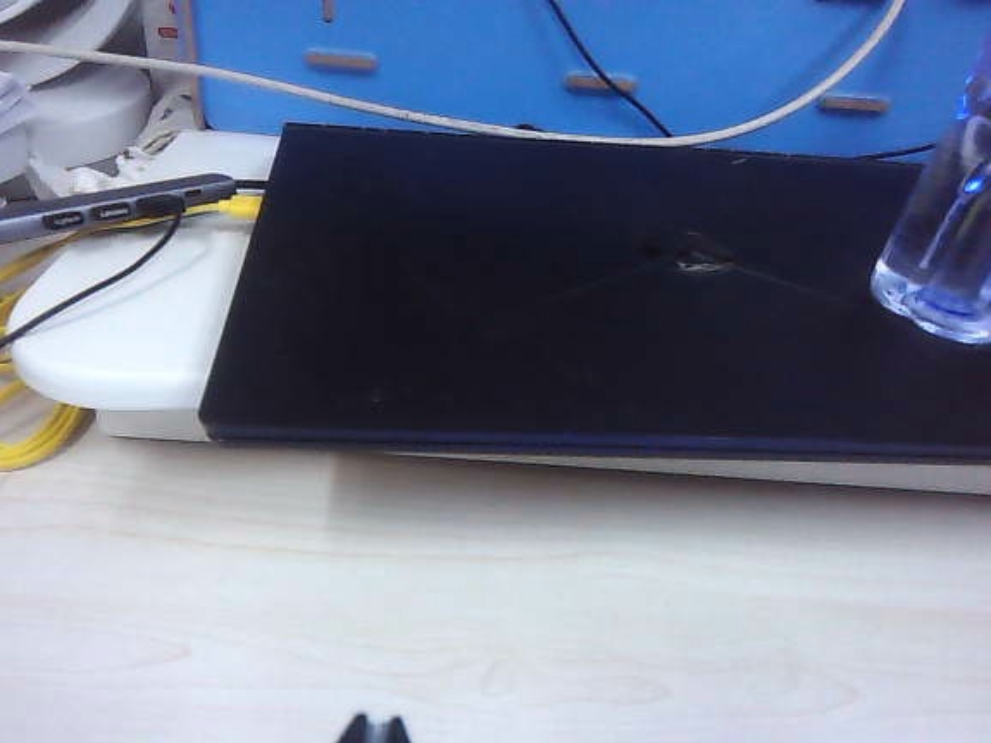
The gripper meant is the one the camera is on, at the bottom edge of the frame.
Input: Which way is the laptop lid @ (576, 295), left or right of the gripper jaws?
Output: right
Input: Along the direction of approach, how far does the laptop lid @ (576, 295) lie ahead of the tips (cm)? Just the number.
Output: 21.5
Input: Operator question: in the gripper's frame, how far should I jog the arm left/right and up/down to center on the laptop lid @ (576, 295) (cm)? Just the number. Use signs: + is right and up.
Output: [5.3, -2.4]
